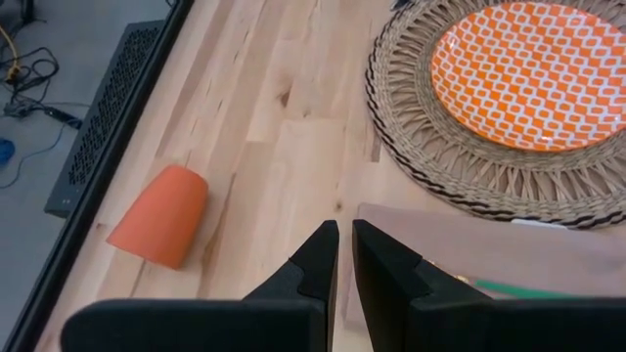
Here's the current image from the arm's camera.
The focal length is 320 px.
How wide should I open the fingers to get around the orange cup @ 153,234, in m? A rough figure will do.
Roughly 0.07 metres.

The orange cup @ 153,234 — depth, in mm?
327 millimetres.

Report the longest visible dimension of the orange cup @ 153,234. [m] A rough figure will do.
I make the orange cup @ 153,234 about 0.10 metres.

